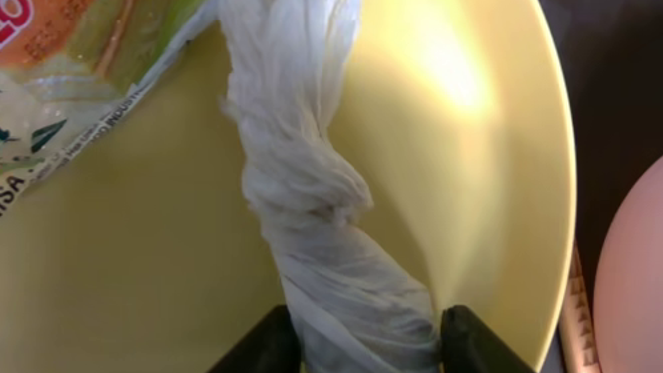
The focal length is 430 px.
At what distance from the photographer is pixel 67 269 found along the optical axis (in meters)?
0.100

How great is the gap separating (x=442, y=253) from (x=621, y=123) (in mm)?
66

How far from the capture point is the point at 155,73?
3.80 inches

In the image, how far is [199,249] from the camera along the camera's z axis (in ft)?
0.329

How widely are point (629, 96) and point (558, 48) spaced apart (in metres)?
0.025

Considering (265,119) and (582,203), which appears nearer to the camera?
(265,119)

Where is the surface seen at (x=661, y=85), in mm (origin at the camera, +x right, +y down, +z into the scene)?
(95, -29, 115)

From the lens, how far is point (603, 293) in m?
0.101

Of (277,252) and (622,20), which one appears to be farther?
(622,20)

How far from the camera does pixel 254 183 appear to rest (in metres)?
0.084

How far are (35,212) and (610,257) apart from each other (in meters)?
0.133

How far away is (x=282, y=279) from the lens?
0.084 metres

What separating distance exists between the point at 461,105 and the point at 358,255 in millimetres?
42

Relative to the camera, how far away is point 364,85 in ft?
0.328

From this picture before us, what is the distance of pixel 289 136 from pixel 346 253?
0.025 meters

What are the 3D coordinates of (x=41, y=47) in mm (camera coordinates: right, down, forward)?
(-56, -27, 87)

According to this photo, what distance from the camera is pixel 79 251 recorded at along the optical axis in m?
0.100

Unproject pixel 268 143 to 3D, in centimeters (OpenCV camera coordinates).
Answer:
(-1.2, -0.8, 8.3)

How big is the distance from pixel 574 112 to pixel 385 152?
57mm

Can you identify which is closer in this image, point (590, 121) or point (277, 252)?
point (277, 252)

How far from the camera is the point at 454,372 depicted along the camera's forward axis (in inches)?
3.16
